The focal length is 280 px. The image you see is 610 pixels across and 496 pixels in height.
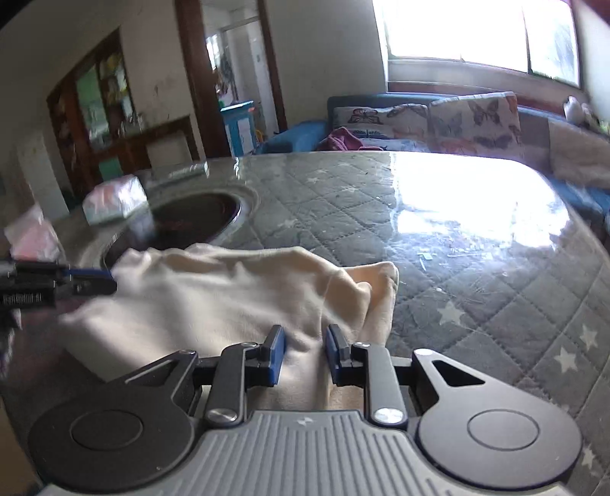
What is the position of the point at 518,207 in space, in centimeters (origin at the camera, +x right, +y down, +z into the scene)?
(30.3, -8.1, 30.9)

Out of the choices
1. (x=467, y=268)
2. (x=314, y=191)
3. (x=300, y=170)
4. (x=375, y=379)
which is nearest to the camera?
(x=375, y=379)

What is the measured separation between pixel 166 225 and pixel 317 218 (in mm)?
239

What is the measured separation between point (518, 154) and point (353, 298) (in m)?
1.874

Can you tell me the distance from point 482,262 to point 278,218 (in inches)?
9.47

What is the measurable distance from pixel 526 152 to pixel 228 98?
3625mm

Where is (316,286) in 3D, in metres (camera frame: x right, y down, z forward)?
(0.008, 0.015, 0.198)

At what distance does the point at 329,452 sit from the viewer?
4.3 cm

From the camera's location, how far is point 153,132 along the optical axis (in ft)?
6.208

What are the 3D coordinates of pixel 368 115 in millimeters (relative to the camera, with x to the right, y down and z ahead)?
(401, -950, 1584)

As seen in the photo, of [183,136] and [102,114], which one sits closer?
[183,136]

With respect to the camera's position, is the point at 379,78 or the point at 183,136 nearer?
the point at 379,78

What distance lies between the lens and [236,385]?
7.3 cm

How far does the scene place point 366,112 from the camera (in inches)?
62.53

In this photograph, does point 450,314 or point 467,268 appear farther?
point 467,268

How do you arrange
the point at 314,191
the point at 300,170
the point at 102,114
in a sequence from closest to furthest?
the point at 314,191, the point at 300,170, the point at 102,114

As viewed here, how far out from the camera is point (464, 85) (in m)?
1.821

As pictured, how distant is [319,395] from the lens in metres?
0.134

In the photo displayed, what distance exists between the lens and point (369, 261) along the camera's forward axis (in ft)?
0.828

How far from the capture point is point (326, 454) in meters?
0.043

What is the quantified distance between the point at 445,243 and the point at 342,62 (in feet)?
6.382

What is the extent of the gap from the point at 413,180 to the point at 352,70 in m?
1.735

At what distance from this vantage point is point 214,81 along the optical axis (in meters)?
2.134
